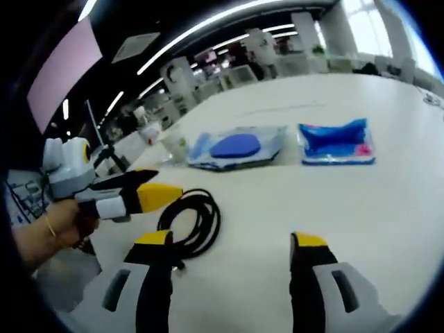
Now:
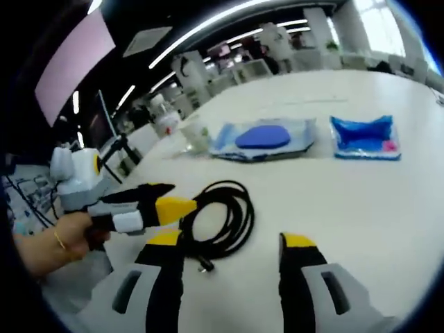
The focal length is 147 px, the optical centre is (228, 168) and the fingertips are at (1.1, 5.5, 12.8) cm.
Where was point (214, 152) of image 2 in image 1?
[190, 162]
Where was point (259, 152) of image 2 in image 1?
[230, 161]
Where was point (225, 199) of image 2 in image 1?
[196, 206]
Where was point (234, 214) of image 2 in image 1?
[203, 218]
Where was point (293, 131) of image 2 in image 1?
[264, 139]
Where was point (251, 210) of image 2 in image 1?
[218, 215]
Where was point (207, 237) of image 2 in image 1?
[180, 239]
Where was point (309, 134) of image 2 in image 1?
[277, 142]
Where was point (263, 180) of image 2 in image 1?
[233, 188]
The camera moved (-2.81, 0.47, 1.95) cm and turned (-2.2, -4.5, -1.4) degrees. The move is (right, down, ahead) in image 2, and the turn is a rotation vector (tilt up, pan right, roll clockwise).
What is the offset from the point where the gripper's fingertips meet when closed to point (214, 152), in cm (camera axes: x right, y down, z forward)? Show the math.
In image 1: (190, 162)
Lens distortion: small
Corrected for the turn = (190, 162) rotated by (2.2, 4.5, 1.4) degrees = (202, 156)
Shift in x = 202 - 214 = -12 px
Pixels from centre = 202 - 228 = -26 px
Depth = (focal length * move right - pixels from centre * move ahead) / shift = (147 * (-2.81) - (-26) * 1.95) / (-12) = (-413.07 - (-50.7)) / (-12) = -362.37 / (-12) = 30.2 cm
Right of the camera = (x - centre x) * depth / focal length = (214 - 228) * 30.2 / 147 = -2.9 cm
Down from the camera = (y - centre y) * depth / focal length = (152 - 168) * 30.2 / 147 = -3.3 cm
From the fingertips = (right, down, depth) - fingertips = (-2.9, -3.3, 30.2) - (1.1, 5.5, 12.8) = (-4.0, -8.8, 17.4) cm
Between the fingers? no
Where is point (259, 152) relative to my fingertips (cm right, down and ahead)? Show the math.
In image 1: (230, 161)
Lens distortion: small
Corrected for the turn = (230, 161) rotated by (2.2, 4.5, 1.4) degrees = (242, 155)
Shift in x = 242 - 259 = -17 px
Pixels from centre = 242 - 228 = 14 px
Depth = (focal length * move right - pixels from centre * move ahead) / shift = (147 * (-2.81) - 14 * 1.95) / (-17) = (-413.07 - 27.3) / (-17) = -440.37 / (-17) = 25.9 cm
Right of the camera: about 5.5 cm
Down from the camera: about -3.0 cm
From the fingertips = (right, down, depth) - fingertips = (5.5, -3.0, 25.9) - (1.1, 5.5, 12.8) = (4.4, -8.5, 13.1) cm
Between the fingers? no
